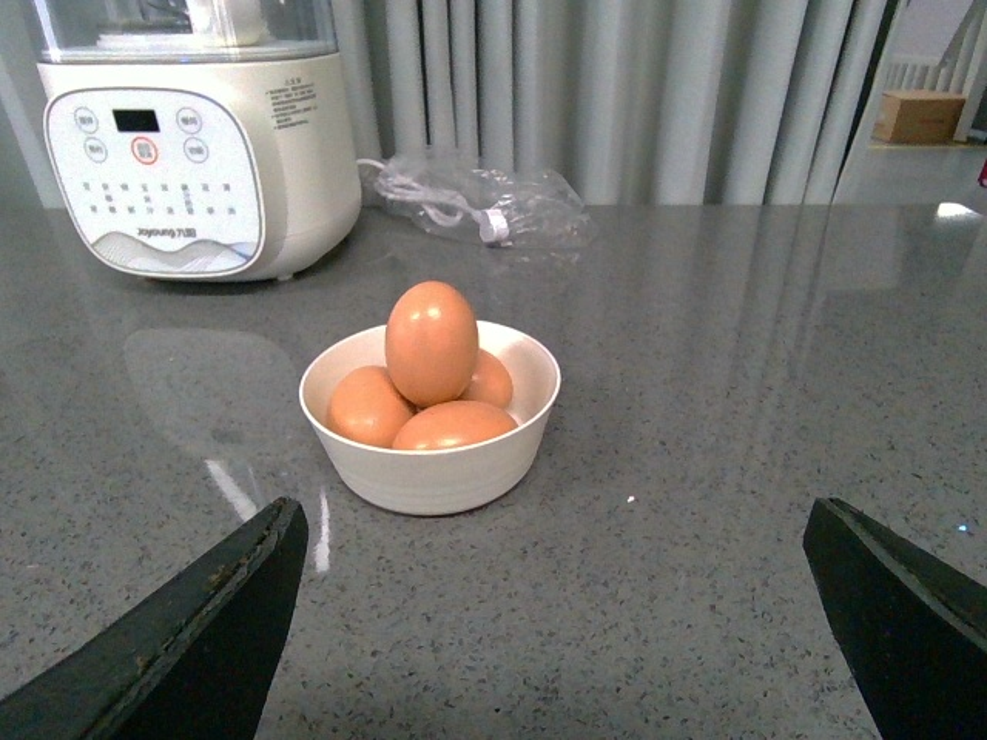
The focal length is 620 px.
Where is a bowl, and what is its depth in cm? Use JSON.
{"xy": [518, 449], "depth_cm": 25.7}
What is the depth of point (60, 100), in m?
0.405
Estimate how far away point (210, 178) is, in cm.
42.2
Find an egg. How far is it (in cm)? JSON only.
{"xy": [432, 343], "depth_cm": 26.0}
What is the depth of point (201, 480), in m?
0.292
